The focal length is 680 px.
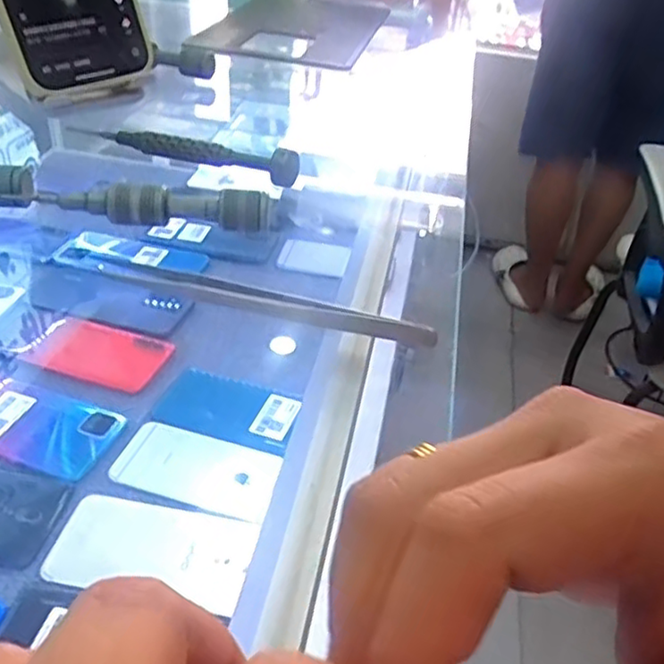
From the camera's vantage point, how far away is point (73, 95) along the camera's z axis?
0.374 meters

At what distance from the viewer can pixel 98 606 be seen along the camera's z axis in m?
0.093

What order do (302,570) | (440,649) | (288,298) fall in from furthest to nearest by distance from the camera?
(288,298) > (302,570) > (440,649)

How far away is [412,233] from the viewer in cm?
89.3

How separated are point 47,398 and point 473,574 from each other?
1.782 ft

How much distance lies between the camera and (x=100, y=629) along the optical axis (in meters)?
0.087

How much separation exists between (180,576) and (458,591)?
0.391 metres

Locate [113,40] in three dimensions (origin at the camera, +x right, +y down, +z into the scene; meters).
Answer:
(-0.122, -0.162, 0.378)

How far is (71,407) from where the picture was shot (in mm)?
571

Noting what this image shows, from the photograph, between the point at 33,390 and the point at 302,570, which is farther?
the point at 33,390

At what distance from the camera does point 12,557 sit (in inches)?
18.32

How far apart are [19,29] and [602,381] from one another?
4.979ft

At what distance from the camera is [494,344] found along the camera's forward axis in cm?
172.0

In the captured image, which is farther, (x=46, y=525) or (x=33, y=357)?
(x=33, y=357)

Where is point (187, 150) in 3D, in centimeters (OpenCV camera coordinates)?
(-7.2, -9.0, 33.7)

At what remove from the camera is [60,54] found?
0.363 m

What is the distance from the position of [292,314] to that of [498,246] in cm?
185.2

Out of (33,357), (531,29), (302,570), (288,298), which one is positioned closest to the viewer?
(302,570)

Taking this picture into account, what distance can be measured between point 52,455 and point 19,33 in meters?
0.313

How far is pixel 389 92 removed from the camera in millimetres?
861

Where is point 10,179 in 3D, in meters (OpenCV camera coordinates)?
(-0.135, -0.064, 0.284)

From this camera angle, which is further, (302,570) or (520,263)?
(520,263)

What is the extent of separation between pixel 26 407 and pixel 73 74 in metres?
0.307
